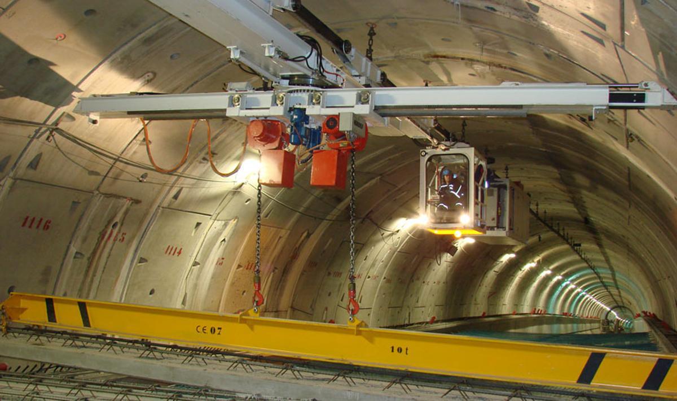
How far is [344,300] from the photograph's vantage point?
15.2 m

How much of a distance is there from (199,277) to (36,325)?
3404 mm

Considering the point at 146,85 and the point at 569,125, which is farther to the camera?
the point at 569,125

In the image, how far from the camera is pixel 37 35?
224 inches

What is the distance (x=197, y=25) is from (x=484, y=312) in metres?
23.2

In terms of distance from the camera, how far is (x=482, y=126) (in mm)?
10852

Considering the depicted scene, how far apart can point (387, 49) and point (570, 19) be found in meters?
3.13

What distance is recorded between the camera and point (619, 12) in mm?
4219

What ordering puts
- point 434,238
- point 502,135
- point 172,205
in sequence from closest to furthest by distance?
1. point 172,205
2. point 502,135
3. point 434,238

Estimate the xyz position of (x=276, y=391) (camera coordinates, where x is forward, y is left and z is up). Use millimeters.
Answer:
(5105, 522, -1594)

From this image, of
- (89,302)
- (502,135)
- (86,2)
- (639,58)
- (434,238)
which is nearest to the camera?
(639,58)

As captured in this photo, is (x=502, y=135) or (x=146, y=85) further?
(x=502, y=135)

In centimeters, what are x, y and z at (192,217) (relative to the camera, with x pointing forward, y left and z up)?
(929, 223, -25)

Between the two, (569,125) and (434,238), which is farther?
(434,238)

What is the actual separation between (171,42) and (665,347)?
905 cm

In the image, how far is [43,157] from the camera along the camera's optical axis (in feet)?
21.9

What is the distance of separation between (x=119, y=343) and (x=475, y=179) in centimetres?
560

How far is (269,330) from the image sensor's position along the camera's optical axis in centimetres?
605

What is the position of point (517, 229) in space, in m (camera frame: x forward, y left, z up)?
(12.41, -3.63, -0.59)

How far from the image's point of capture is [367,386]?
5.13 meters

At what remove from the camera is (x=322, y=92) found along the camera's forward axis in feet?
18.8

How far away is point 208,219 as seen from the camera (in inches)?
381

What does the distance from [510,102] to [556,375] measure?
91.3 inches
